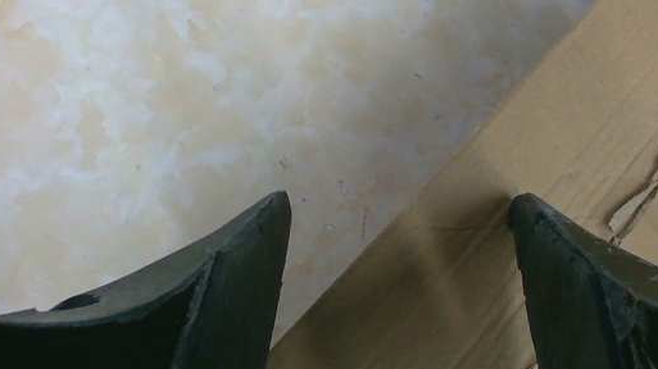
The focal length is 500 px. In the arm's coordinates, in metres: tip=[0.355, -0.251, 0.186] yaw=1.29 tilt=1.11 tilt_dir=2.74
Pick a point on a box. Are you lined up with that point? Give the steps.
Box: at (407, 359)
Going straight down, the gripper lands at: (407, 207)
Gap right in the image ≈ 0.000 m
Gap up in the image ≈ -0.043 m
Image right, in the arm's axes = (cos(yaw), sin(yaw)) = (cos(1.29), sin(1.29)) = (0.277, 0.961)
Image up, in the arm's axes = (-sin(yaw), cos(yaw)) = (-0.961, 0.277)
Move = gap right × image right + gap up × image up = 0.000 × (0.277, 0.961) + (-0.043) × (-0.961, 0.277) = (0.041, -0.012) m
New position = tip + move = (0.355, -0.251) + (0.041, -0.012) = (0.396, -0.263) m
Distance to move = √(0.041² + (-0.012)²) = 0.043 m
Lined up (within 0.02 m)? 0.043 ≥ 0.02, so no
